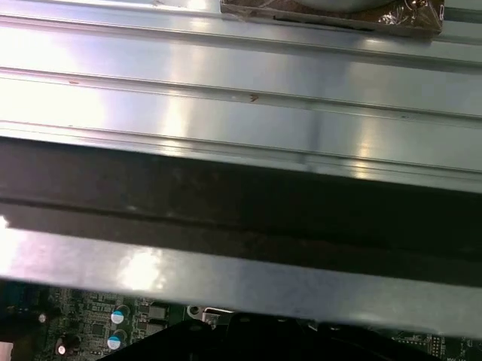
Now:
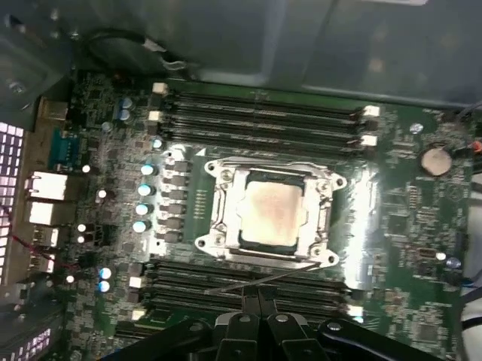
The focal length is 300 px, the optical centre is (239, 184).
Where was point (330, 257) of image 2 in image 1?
out of view
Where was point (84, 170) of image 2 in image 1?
[41, 319]
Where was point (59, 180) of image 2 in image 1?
[2, 349]
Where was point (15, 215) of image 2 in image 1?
out of view
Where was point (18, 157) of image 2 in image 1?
out of view
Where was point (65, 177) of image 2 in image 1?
[11, 345]
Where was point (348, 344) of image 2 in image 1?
on the gripper
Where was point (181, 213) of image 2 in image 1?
out of view
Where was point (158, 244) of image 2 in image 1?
out of view
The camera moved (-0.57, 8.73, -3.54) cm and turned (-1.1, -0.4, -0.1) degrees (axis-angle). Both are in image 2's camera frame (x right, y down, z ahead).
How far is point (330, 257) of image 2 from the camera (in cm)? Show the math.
Match in image 1: out of view, so can't triangulate
Estimated depth ≈ 21.6 cm
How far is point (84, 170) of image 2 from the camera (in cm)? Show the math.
Match in image 1: (41, 319)
Lens distortion: small
With the camera's turn undone = (41, 319) rotated by (1.1, 0.4, 0.1) degrees = (45, 311)
Shift in y = 311 − 170 = 141 px
Pixels from centre = 311 − 184 = 127 px
Depth = (focal length × move down − pixels from centre × move ahead) / shift = (300 × 8.73 − 127 × (-3.54)) / 141 = (2619 − (-449.58)) / 141 = 3068.58 / 141 = 21.8 cm
